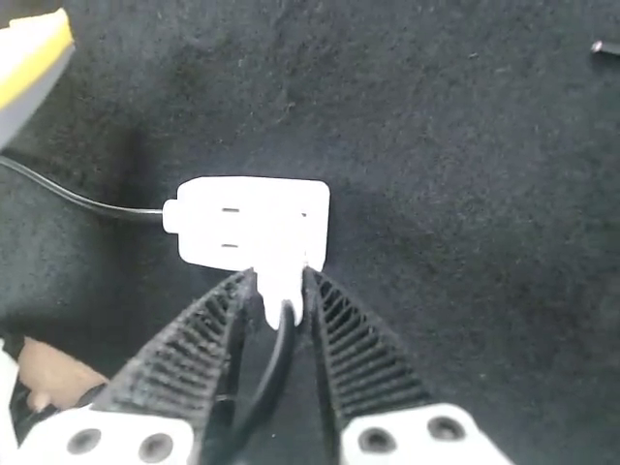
1. depth from camera for point column 393, row 304
a) 255 mm
b) 54 mm
c) 152 mm
d) 91 mm
c)
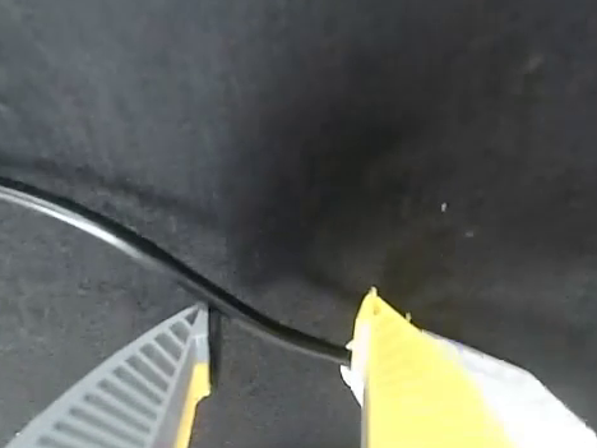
2. depth from camera for point column 52, row 21
a) 86 mm
b) 248 mm
c) 146 mm
d) 420 mm
a)
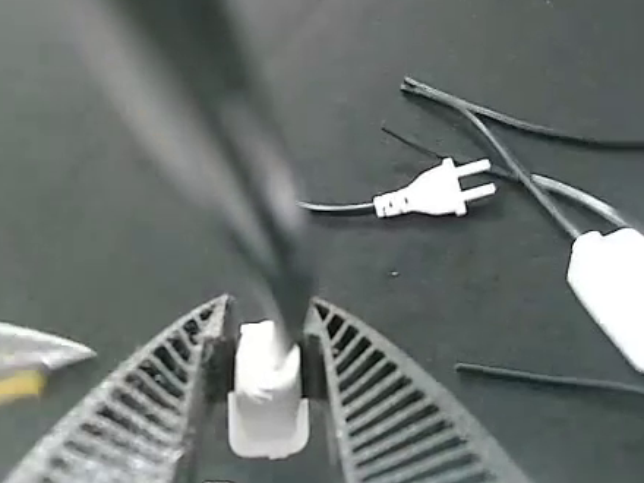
3. depth from camera for the held plug at column 265, row 391
a) 1215 mm
b) 117 mm
c) 558 mm
d) 256 mm
b)
